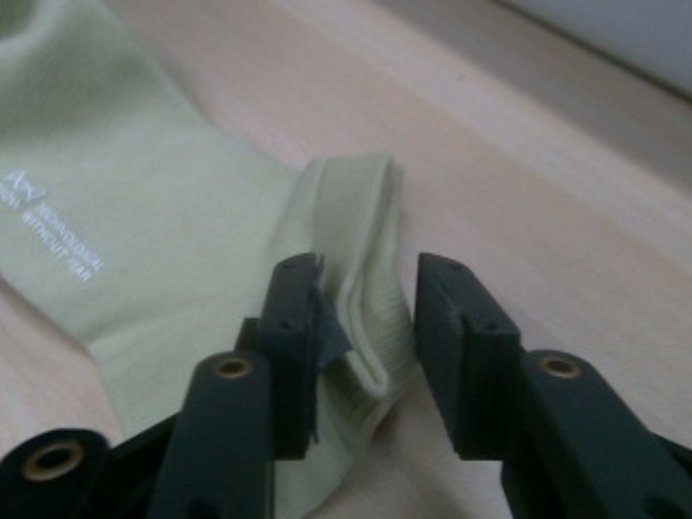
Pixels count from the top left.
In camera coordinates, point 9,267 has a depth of 0.119 meters.
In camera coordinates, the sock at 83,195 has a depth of 0.133 meters.
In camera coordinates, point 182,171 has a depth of 0.141 meters.
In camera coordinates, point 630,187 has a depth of 0.144 meters.
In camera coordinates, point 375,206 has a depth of 0.109 meters.
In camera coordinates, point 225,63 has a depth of 0.180 meters.
